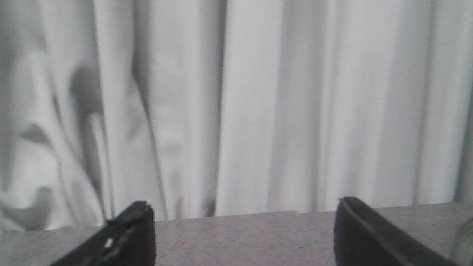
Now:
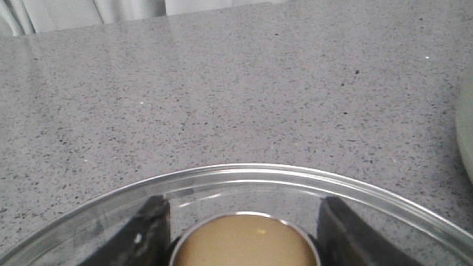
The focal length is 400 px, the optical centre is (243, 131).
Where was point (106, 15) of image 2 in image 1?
[170, 213]
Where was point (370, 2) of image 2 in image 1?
hidden
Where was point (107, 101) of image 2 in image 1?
out of view
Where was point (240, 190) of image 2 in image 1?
out of view
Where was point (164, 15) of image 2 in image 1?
[214, 215]
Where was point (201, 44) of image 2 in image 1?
[244, 250]
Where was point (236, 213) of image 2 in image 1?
out of view
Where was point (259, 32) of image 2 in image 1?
[288, 242]
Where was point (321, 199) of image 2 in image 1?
out of view
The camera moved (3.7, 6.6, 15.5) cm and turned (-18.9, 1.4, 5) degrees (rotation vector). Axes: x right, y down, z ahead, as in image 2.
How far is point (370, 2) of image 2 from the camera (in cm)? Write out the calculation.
Match in image 1: hidden, so can't triangulate
Depth by eye ≈ 48.0 cm
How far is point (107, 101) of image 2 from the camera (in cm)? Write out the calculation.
Match in image 1: out of view, so can't triangulate
Depth by eye ≈ 33.5 cm
